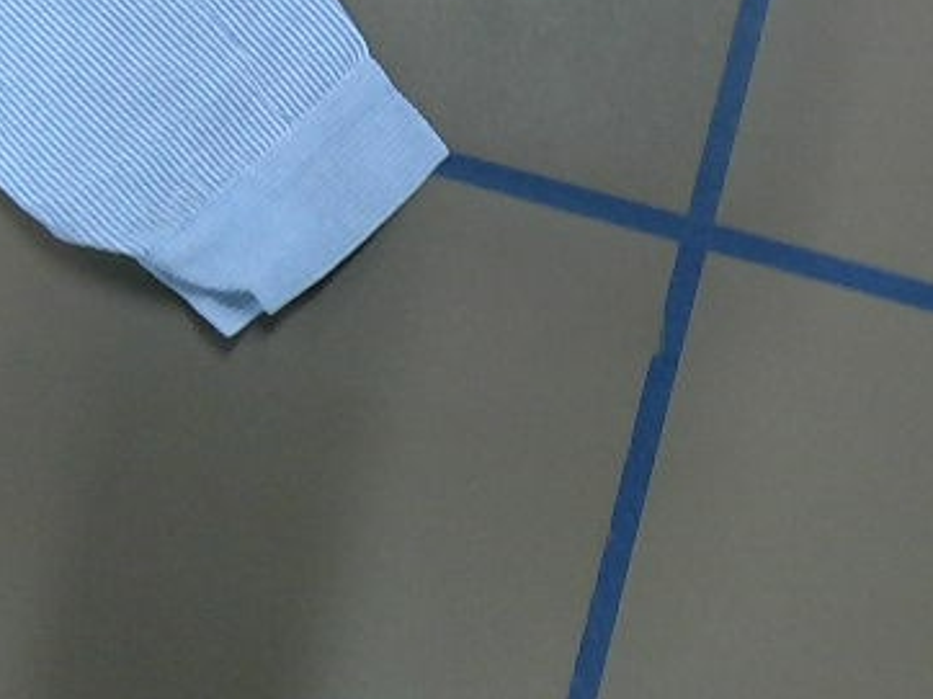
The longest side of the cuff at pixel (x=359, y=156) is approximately 10.2 centimeters.
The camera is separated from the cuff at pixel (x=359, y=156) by 41.4 centimeters.
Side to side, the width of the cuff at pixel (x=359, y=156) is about 4.6 centimeters.
